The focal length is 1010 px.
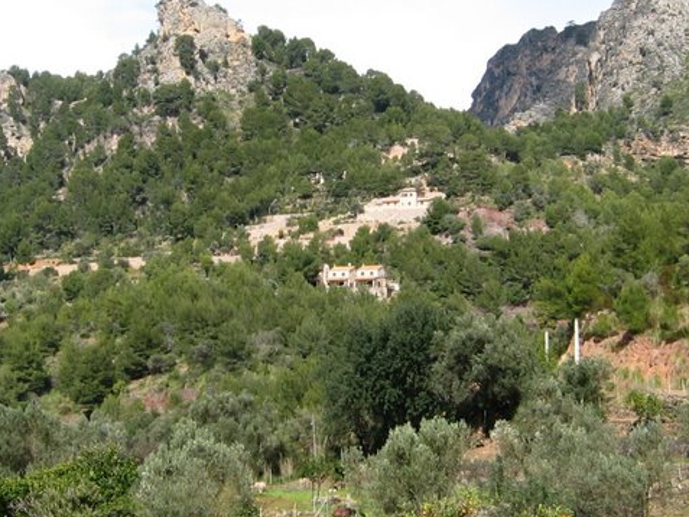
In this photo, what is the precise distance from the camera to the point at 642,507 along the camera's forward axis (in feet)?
105

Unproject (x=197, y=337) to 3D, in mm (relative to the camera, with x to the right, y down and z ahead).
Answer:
(-11087, 5954, 76257)

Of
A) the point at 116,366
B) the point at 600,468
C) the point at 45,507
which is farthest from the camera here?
the point at 116,366

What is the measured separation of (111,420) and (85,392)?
13.9 m

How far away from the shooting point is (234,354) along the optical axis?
72537mm

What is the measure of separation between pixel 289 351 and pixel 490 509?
45.7m

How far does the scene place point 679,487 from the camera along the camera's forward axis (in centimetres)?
3686

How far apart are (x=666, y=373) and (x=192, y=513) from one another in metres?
30.4

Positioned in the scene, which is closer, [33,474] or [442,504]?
[442,504]

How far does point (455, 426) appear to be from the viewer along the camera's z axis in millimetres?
40662

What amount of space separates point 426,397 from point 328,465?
19.6ft

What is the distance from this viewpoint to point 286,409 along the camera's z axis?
60.4 meters

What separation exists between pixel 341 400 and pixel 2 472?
1718cm

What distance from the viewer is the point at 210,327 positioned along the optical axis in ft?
253

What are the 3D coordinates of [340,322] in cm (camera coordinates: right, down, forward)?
(-29, 446, 6980)

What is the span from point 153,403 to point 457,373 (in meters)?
27.6

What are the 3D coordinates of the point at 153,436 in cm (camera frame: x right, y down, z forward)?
(-1015, 952, 5399)

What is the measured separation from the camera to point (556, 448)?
37059 millimetres

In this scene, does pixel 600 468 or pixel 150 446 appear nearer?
pixel 600 468

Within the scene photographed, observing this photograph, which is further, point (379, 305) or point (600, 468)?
point (379, 305)

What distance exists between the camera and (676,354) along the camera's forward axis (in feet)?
180

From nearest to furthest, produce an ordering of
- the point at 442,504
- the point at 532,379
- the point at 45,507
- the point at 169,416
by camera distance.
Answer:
the point at 442,504 < the point at 45,507 < the point at 532,379 < the point at 169,416

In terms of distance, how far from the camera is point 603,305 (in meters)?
62.5
